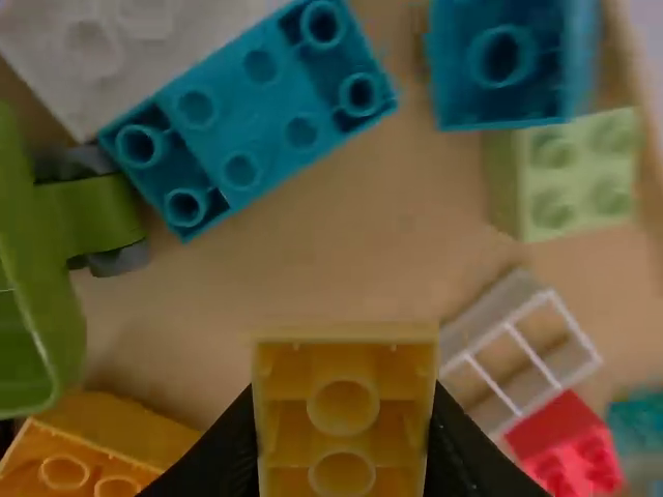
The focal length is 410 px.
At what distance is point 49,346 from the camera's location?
7.5cm

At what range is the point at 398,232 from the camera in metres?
0.123

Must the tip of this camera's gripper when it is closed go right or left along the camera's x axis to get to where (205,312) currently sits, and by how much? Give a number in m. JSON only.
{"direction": "left", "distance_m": 0.043}

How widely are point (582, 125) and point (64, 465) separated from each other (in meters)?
0.172

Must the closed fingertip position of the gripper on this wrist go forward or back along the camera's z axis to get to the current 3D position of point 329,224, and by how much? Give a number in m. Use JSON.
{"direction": "forward", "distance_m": 0.026}

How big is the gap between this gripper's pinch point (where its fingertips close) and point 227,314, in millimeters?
51

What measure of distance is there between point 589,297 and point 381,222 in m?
0.079

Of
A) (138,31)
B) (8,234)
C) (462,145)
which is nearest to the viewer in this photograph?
(8,234)

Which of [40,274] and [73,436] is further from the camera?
[73,436]

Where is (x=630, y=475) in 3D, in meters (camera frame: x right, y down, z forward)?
(0.123, 0.095, 0.170)

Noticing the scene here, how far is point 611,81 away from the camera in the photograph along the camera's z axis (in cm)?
11.3

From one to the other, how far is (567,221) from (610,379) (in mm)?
83

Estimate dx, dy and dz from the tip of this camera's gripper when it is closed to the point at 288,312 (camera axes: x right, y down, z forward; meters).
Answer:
(-0.017, -0.015, 0.034)

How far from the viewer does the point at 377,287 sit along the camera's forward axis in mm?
129

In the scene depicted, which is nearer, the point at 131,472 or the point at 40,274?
the point at 40,274

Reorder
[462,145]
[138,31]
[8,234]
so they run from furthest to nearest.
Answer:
[462,145]
[138,31]
[8,234]

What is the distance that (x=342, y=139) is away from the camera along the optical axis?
0.306ft

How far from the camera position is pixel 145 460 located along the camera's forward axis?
117 mm

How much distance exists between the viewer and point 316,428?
0.071 m

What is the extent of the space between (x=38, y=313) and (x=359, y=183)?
8.1 centimetres

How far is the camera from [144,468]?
119 mm

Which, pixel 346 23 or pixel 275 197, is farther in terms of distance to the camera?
pixel 275 197

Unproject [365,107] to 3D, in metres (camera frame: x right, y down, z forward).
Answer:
(0.006, -0.033, 0.092)

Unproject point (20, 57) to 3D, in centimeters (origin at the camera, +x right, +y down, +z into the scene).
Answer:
(-7.2, -4.4, 9.1)

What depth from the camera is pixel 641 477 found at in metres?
0.171

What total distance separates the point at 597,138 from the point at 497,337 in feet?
0.226

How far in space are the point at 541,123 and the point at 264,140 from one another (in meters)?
0.065
